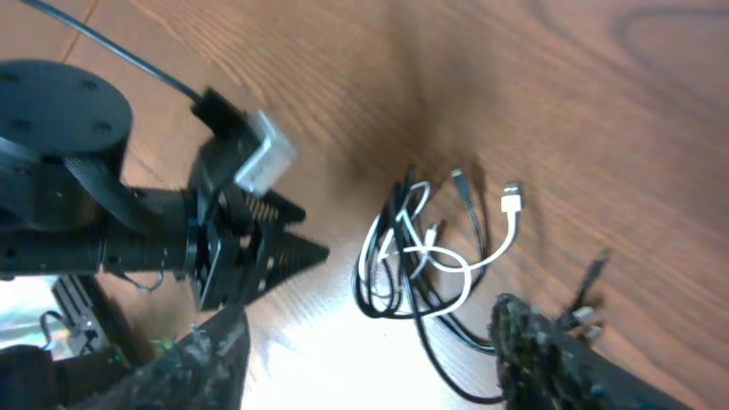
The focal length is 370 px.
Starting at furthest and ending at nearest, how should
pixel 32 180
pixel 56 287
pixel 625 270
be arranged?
pixel 56 287 → pixel 625 270 → pixel 32 180

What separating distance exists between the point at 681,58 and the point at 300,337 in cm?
43.9

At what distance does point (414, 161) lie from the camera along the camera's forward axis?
1.259ft

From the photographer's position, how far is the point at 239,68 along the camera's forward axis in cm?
51.3

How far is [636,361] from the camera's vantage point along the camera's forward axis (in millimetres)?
282

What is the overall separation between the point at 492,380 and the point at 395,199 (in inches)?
7.25

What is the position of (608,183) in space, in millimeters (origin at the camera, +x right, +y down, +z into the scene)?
(208, -16, 308)

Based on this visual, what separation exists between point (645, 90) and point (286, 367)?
0.437m

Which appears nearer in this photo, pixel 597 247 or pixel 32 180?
pixel 32 180

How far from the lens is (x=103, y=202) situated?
18.5cm

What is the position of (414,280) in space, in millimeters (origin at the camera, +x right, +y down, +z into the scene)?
(52, 76, 364)

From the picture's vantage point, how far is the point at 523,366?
7.9cm

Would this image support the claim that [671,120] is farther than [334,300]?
No

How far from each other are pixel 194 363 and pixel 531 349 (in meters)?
0.066

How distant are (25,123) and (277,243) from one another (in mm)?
147

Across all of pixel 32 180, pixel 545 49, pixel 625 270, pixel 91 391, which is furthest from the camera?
pixel 91 391

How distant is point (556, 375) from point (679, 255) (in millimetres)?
301

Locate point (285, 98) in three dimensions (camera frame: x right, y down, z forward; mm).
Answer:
(-96, -133, 469)

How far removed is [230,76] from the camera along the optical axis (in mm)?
518

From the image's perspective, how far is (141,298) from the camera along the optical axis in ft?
1.727

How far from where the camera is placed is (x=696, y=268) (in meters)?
0.276

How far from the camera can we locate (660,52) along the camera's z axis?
30.6 cm

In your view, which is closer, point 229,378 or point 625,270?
point 229,378
